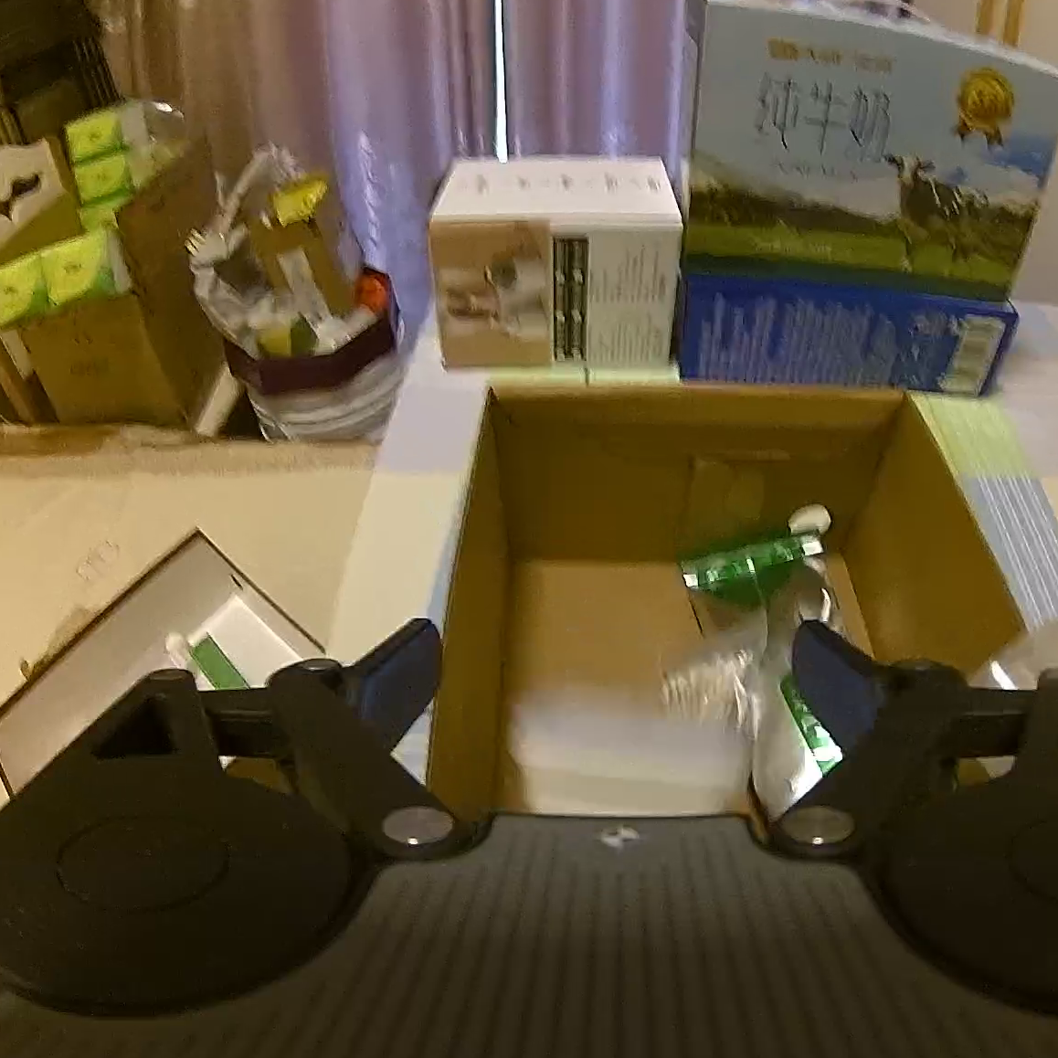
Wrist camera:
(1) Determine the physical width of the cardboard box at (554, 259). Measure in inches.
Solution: 7.1
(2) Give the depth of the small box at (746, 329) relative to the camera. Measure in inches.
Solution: 20.0
